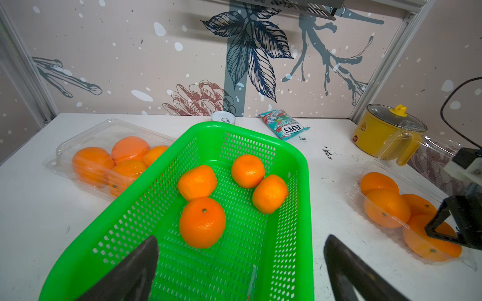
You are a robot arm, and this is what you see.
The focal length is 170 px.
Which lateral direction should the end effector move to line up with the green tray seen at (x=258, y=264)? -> right
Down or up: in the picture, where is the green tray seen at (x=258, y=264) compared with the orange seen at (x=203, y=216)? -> down
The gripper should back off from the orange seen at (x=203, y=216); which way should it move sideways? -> right
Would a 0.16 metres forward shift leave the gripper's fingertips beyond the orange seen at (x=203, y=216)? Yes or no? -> yes
